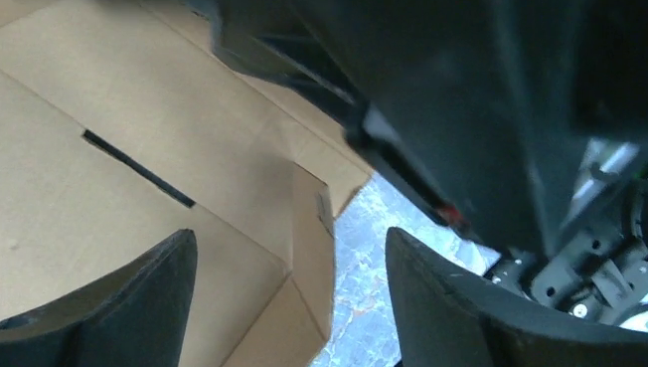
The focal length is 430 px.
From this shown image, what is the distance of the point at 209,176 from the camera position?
0.711 ft

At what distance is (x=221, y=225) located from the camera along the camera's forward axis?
22.0 cm

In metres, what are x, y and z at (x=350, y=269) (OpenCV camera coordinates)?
(0.014, 0.048, 0.242)

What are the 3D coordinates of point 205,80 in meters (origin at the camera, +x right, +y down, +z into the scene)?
(-0.059, -0.052, 0.210)

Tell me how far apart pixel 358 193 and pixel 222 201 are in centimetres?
7.3

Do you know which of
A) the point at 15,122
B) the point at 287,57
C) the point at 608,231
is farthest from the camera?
the point at 608,231

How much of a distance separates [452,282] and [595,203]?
0.739ft

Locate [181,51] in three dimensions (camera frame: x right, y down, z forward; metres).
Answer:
(-0.070, -0.065, 0.206)

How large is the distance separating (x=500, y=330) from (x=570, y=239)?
23.8 cm

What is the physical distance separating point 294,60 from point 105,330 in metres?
0.067

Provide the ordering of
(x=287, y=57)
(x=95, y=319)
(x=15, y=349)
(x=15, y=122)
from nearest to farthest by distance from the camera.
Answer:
(x=15, y=349)
(x=95, y=319)
(x=287, y=57)
(x=15, y=122)

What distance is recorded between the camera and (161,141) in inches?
8.23

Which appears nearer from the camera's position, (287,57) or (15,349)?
(15,349)

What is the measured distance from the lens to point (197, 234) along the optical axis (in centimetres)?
21.8

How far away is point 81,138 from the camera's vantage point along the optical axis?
199 millimetres

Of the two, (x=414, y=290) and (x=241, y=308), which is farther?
(x=241, y=308)

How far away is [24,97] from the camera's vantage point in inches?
7.52

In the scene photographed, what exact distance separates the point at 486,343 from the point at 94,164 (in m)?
0.194

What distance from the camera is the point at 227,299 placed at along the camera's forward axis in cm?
22.5

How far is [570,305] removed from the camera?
0.277 m

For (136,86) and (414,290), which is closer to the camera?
(414,290)

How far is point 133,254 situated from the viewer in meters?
0.212

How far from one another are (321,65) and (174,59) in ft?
0.460
